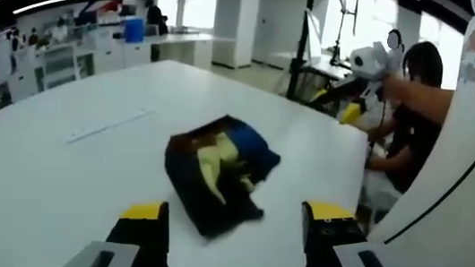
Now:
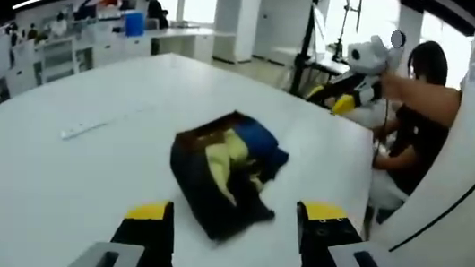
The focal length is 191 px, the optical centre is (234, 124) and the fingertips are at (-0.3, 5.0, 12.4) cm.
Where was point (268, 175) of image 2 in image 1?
[259, 176]
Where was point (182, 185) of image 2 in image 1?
[176, 186]
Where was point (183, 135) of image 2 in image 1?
[177, 138]
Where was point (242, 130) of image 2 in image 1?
[233, 133]
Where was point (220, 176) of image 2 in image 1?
[210, 177]
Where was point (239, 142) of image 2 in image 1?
[230, 144]
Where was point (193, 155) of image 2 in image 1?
[186, 157]
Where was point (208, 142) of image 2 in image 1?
[200, 144]
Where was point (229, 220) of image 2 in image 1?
[220, 219]
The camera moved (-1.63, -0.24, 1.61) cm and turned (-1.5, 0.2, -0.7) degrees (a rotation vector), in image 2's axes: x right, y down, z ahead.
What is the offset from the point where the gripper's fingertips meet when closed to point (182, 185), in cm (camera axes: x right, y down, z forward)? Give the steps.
In image 1: (176, 186)
Lens distortion: small
Corrected for the turn = (176, 186) rotated by (1.5, -0.2, 0.7) degrees = (175, 180)
Shift in x = 175 - 182 = -7 px, too small to triangulate
Depth by eye ~ 23.1 cm
Right of the camera ~ -6.7 cm
Down from the camera ~ 7.9 cm
From the fingertips = (right, down, depth) - fingertips = (-6.7, 7.9, 23.1) - (-0.3, 5.0, 12.4) = (-6.4, 2.9, 10.7) cm
Between the fingers? no
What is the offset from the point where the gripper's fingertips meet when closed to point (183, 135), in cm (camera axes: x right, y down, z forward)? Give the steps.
In image 1: (177, 138)
Lens distortion: small
Corrected for the turn = (177, 138) rotated by (1.5, -0.2, 0.7) degrees = (176, 132)
Shift in x = 176 - 183 = -7 px, too small to triangulate
Depth by eye ~ 26.9 cm
Right of the camera ~ -7.5 cm
Down from the camera ~ 1.7 cm
From the fingertips = (right, down, depth) - fingertips = (-7.5, 1.7, 26.9) - (-0.3, 5.0, 12.4) = (-7.2, -3.3, 14.5) cm
Between the fingers? no
